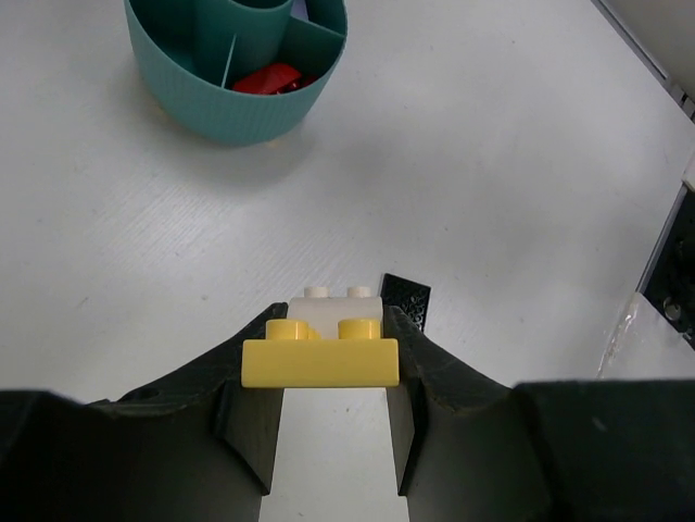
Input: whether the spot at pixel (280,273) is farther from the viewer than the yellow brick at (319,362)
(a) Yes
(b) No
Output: (a)
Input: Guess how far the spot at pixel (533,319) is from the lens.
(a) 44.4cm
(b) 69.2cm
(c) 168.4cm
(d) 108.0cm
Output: (a)
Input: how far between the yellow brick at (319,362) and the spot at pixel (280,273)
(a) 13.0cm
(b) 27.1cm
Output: (b)
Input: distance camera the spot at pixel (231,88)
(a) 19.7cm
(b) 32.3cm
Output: (b)
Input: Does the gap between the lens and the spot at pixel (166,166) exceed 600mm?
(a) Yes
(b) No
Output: (b)
